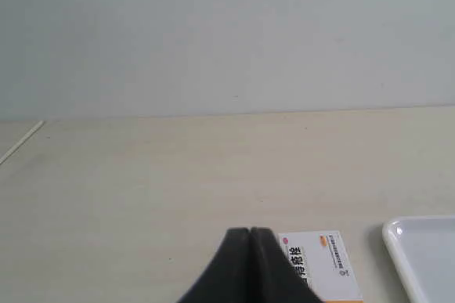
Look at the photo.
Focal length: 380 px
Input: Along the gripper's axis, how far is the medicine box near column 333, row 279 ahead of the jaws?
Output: That'd be 15.6cm.
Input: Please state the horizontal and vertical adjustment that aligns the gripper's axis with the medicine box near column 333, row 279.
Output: It's 6.6cm to the right and 13.3cm down.
